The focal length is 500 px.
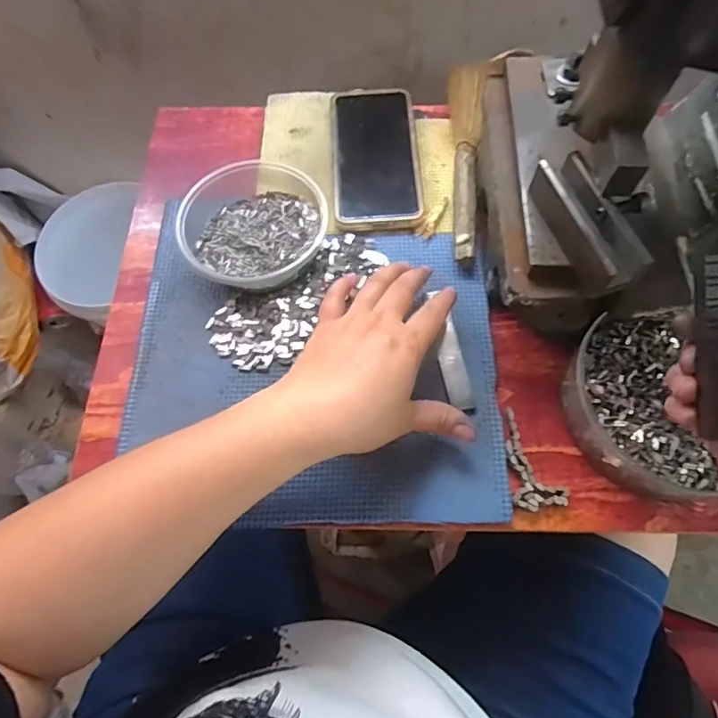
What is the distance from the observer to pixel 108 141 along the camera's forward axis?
35.33 inches

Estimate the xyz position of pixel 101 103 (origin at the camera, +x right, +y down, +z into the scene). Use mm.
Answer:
(-441, -437, 841)

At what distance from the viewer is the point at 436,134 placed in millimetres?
463

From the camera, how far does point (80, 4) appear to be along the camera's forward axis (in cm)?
65.4

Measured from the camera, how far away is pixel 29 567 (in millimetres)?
245

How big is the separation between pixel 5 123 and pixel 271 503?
957mm

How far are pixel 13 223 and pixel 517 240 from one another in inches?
37.11

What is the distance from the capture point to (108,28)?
67.1cm

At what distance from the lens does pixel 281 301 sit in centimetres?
38.8

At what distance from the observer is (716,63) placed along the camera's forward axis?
0.226m

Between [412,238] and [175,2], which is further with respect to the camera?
[175,2]

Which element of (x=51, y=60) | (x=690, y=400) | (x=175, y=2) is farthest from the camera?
(x=51, y=60)

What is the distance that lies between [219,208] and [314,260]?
0.321 feet

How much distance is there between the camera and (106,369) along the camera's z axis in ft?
1.303

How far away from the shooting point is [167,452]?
0.889 feet

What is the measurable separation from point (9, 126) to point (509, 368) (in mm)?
1009

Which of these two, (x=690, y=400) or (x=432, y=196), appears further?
(x=432, y=196)

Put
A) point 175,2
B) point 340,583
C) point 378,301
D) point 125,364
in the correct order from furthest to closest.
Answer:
1. point 340,583
2. point 175,2
3. point 125,364
4. point 378,301

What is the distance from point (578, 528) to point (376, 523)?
13.8 cm

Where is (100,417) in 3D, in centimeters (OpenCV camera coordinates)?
(-19.8, 4.4, 38.2)

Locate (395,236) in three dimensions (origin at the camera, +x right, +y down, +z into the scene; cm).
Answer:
(3.1, -10.5, 42.1)

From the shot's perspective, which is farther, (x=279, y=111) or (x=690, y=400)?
(x=279, y=111)

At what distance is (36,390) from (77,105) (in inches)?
21.29
